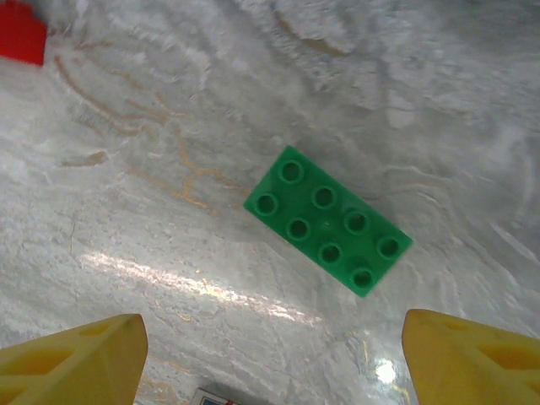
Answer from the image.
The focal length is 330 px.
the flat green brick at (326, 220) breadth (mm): 31
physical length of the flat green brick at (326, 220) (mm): 63
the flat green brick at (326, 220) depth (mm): 132
